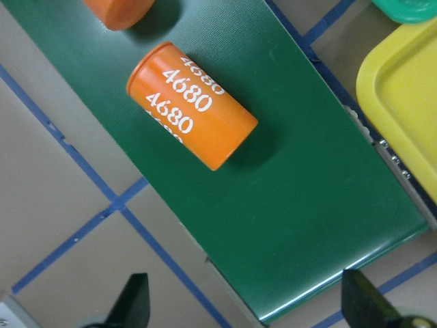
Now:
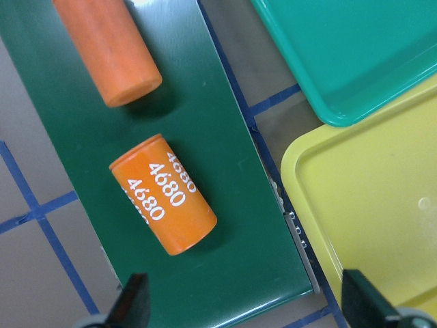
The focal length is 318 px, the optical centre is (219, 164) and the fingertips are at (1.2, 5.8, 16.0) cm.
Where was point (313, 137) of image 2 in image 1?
[391, 44]
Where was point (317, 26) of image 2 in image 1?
out of view
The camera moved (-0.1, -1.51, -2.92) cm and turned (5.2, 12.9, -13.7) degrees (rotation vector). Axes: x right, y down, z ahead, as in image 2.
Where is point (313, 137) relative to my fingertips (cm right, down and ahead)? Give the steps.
Same point in image 1: (391, 44)
Lens distortion: small
Without the rotation = (391, 44) rotated by (-5.2, -12.9, 13.7) degrees = (322, 116)
Parallax in y = 116 - 137 = -21 px
Pixels from centre = 116 - 164 = -48 px
Depth = (focal length * move down - pixels from centre * move ahead) / parallax = (318 * (-1.51) - (-48) * (-2.92)) / (-21) = (-480.18 - 140.16) / (-21) = -620.34 / (-21) = 29.5 cm
Right of the camera = (x - centre x) * depth / focal length = (313 - 219) * 29.5 / 318 = 8.7 cm
Down from the camera = (y - centre y) * depth / focal length = (137 - 164) * 29.5 / 318 = -2.5 cm
From the fingertips = (right, down, depth) - fingertips = (8.7, -2.5, 29.5) - (1.2, 5.8, 16.0) = (7.5, -8.3, 13.5) cm
Between the fingers? no
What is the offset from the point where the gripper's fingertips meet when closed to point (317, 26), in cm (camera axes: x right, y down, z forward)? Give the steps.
Same point in image 1: out of view, so can't triangulate
Depth by eye: about 31.5 cm
Right of the camera = (x - centre x) * depth / focal length = (317 - 219) * 31.5 / 318 = 9.7 cm
Down from the camera = (y - centre y) * depth / focal length = (26 - 164) * 31.5 / 318 = -13.7 cm
From the fingertips = (right, down, depth) - fingertips = (9.7, -13.7, 31.5) - (1.2, 5.8, 16.0) = (8.5, -19.5, 15.5) cm
Between the fingers? no
